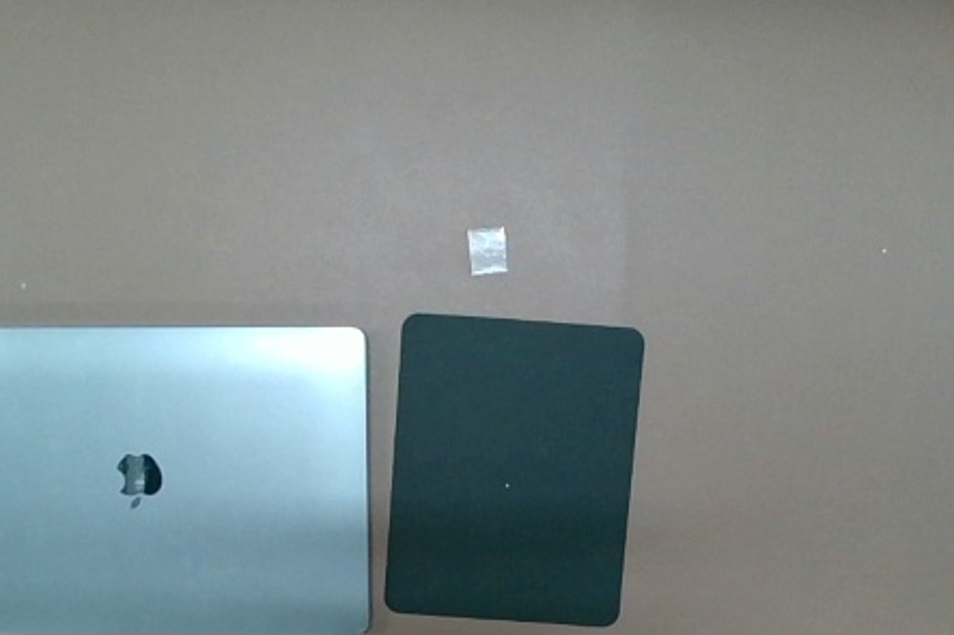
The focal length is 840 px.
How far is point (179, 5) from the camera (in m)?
0.543
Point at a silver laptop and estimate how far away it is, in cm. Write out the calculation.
Pixel: (134, 481)
Opposite edges: (143, 328), (143, 631)
Size in the image = 631 - 328 = 303 px
Actual size ~ 20.8 cm
Depth = focal length * actual size / size in the image = 840 * 20.8 / 303 = 57.7 cm
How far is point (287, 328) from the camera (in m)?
0.562
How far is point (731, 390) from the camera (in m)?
0.565
